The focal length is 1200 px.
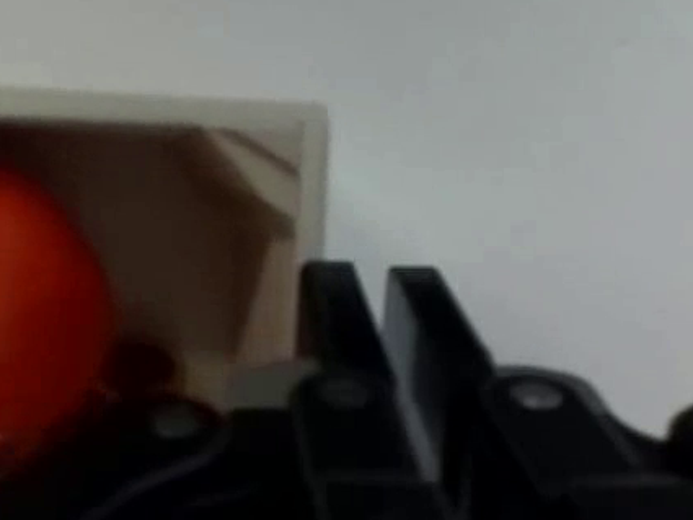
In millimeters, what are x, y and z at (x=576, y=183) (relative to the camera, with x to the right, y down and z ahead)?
(44, -15, 246)

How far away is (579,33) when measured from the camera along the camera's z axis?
0.805 ft

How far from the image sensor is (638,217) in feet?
0.819

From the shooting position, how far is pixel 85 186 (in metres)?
0.218

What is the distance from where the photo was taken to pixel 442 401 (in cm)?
14.6

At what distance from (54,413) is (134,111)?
52mm

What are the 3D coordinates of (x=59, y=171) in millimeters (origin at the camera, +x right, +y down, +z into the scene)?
(-53, -16, 217)

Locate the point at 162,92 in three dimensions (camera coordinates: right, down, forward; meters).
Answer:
(-0.035, -0.032, 0.226)

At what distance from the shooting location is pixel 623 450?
124 mm

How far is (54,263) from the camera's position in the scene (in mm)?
185

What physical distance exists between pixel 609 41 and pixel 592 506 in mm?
157

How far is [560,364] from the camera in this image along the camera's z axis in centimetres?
24.7

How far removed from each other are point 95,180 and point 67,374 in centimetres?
4.8

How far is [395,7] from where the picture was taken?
23.7cm

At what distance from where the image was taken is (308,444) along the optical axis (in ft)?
0.395
